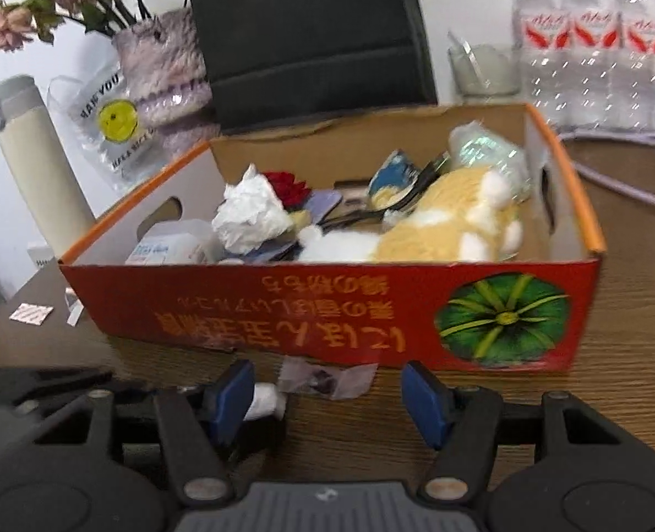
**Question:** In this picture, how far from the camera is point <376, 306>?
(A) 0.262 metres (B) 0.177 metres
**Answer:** B

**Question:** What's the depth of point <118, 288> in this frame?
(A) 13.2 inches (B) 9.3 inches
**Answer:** B

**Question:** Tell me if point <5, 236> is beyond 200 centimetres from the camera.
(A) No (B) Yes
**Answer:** A

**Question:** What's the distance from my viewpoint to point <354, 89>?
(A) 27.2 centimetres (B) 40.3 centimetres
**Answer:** B

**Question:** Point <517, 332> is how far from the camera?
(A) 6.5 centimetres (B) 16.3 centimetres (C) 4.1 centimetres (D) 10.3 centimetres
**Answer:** B

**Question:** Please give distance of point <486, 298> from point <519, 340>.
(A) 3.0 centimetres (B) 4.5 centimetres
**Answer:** A

